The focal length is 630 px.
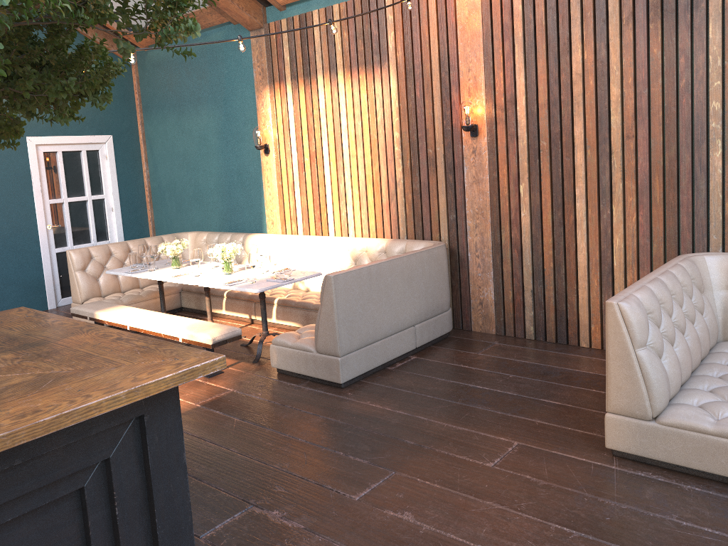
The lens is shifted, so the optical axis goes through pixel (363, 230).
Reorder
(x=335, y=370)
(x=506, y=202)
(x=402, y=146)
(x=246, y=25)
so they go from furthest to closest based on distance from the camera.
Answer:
(x=246, y=25) → (x=402, y=146) → (x=506, y=202) → (x=335, y=370)

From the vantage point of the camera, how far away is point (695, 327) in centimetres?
392

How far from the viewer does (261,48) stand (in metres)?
7.18

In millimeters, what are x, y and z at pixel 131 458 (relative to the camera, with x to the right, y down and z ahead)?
(-815, 802, 2210)

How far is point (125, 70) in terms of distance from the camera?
292cm

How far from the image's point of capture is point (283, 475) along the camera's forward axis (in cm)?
341

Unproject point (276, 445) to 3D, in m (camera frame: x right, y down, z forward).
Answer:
(-0.52, 1.29, 3.78)

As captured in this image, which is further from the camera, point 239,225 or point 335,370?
point 239,225

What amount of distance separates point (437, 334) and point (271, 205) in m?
2.84

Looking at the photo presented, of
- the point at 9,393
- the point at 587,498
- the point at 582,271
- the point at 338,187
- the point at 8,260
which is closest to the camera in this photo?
the point at 9,393

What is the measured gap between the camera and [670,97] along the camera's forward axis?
4.52 m

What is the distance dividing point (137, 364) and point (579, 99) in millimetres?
3966

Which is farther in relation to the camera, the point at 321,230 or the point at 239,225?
the point at 239,225

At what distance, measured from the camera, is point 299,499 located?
316cm

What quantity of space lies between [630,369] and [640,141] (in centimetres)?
213

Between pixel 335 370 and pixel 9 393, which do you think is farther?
pixel 335 370

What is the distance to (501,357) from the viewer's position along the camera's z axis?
5080mm

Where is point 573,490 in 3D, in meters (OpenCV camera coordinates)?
(1.02, 1.27, 3.08)

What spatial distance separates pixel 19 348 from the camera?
102 inches

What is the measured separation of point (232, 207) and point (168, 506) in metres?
5.92

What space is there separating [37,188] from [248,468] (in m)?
5.95

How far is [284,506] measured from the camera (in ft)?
10.2

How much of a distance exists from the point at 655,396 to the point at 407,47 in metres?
3.88
